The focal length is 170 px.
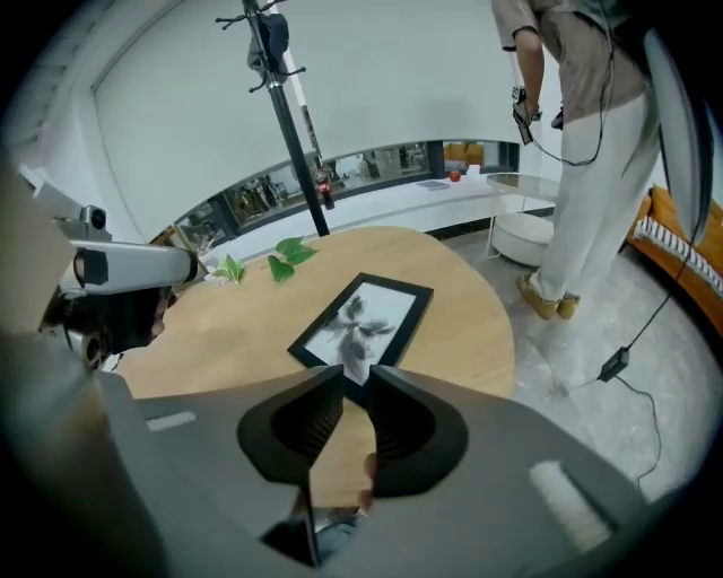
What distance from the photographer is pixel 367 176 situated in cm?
114.6

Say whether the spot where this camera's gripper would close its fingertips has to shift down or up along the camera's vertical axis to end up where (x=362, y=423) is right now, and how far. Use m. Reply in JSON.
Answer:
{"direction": "down", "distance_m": 0.061}

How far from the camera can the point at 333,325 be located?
204mm

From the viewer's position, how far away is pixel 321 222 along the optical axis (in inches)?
26.88

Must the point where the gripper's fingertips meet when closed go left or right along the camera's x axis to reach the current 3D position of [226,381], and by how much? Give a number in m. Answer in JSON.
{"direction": "left", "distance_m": 0.165}

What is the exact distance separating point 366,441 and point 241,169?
1367 mm

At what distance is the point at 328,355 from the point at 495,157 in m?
2.158

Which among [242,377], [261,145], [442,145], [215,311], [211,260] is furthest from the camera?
[211,260]

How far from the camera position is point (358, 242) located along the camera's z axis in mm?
379

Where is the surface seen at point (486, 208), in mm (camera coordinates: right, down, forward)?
(936, -573, 1010)

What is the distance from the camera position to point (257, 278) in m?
0.370

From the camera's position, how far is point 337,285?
27.8 cm

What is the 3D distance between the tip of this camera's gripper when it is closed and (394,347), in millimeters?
73

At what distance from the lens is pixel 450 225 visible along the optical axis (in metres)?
1.068

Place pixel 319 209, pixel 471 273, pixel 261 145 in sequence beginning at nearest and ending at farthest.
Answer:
pixel 471 273
pixel 319 209
pixel 261 145

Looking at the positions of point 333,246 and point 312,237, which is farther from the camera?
point 312,237

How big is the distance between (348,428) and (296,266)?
319mm

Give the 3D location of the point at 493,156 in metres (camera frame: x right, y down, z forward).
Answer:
(1.312, -1.267, 1.155)

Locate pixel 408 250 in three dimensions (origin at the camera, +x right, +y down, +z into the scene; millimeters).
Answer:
(94, -68, 305)

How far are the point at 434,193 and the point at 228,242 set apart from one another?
1512mm

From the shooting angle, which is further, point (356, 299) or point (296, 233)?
point (296, 233)

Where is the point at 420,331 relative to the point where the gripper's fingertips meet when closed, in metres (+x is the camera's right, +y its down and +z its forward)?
(0.076, -0.004, 0.071)

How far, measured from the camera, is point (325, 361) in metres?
0.170

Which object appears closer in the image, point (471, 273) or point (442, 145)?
point (471, 273)

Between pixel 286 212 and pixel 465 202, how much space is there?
50.17 inches

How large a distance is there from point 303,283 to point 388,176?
48.64 inches

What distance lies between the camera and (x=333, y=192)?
1.155 metres
